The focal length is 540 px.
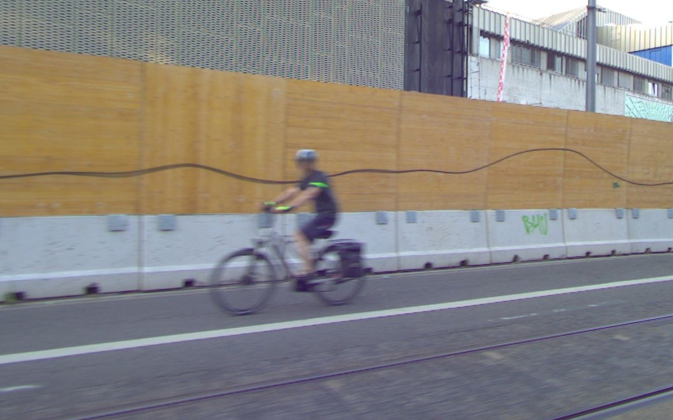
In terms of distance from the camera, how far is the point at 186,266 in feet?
26.2

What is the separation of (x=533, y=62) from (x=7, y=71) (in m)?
35.1

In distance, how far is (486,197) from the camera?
10.2 metres

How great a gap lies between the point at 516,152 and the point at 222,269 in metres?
5.93

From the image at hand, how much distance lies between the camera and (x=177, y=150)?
7.95 meters

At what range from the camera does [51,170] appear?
7392mm

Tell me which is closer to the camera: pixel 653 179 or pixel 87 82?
pixel 87 82

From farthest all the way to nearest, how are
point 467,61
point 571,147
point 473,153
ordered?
point 467,61, point 571,147, point 473,153

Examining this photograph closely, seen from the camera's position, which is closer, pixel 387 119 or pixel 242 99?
pixel 242 99

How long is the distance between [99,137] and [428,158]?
203 inches

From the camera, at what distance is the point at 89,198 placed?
300 inches

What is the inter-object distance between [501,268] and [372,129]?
3.21 meters

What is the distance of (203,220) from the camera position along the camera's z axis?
814cm

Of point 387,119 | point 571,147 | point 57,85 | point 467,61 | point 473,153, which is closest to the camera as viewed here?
point 57,85

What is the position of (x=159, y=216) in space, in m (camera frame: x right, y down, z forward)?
(-2.40, 0.08, 7.88)

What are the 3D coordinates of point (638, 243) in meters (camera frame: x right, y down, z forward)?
(6.94, 0.77, 11.85)

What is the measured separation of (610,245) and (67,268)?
10.2m

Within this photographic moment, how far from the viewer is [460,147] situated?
32.3 feet

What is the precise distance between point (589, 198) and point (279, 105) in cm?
711

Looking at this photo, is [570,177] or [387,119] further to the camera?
[570,177]

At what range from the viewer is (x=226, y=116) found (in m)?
8.12

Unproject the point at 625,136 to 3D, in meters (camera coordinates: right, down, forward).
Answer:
(6.57, -1.59, 11.62)

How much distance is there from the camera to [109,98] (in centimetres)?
756
